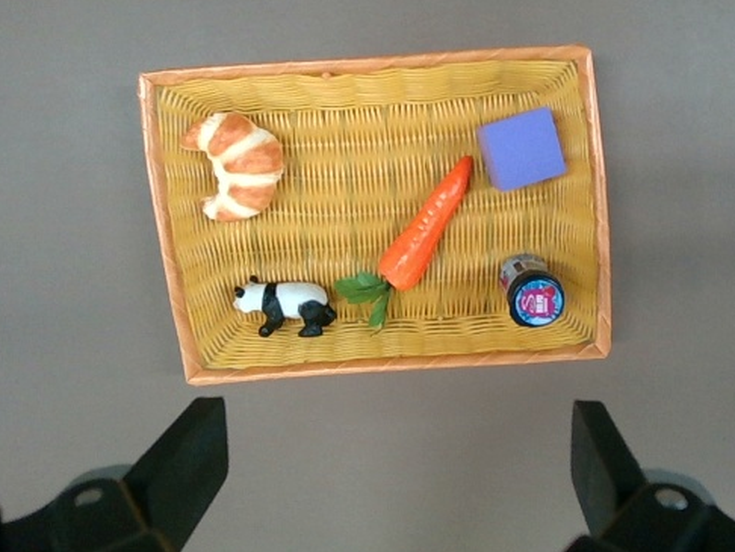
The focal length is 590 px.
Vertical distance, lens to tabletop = 22.7 inches
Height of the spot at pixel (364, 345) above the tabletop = 1.5 inches
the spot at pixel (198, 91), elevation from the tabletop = 1.5 inches
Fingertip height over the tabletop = 16.6 inches
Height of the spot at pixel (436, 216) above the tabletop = 1.3 inches
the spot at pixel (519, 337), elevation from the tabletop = 1.5 inches
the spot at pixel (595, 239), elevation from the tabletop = 2.4 inches
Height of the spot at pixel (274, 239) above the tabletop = 0.0 inches
